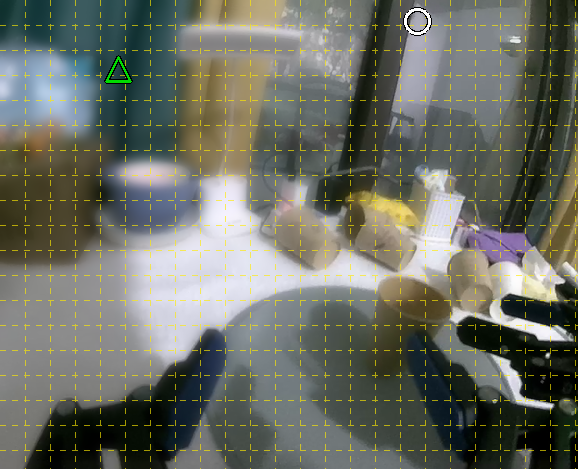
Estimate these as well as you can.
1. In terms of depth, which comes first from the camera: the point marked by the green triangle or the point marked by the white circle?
point marked by the green triangle
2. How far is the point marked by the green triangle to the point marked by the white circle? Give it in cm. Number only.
71
